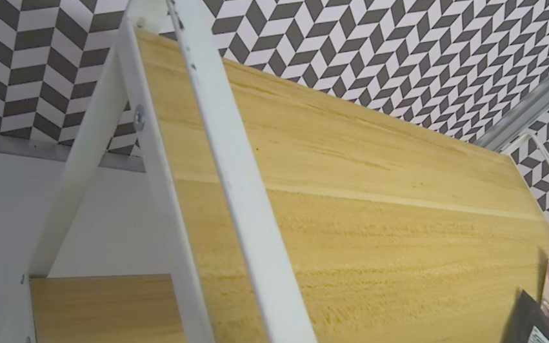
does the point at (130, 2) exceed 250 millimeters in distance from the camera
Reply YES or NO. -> NO
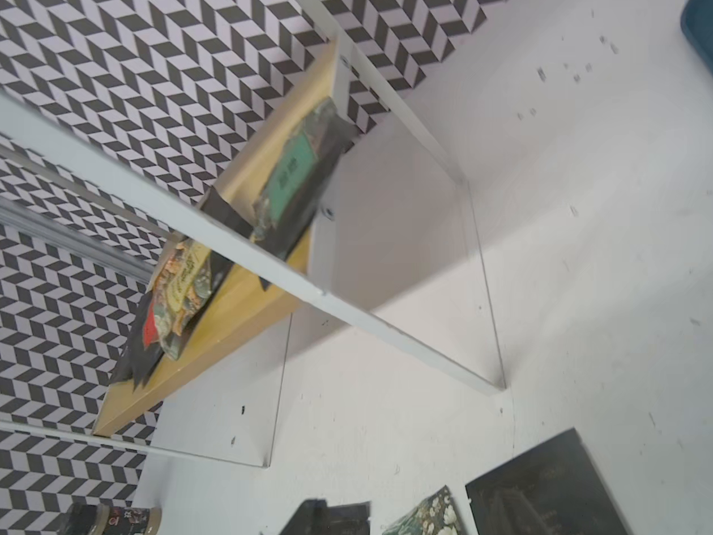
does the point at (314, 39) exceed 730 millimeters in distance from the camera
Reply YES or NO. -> NO
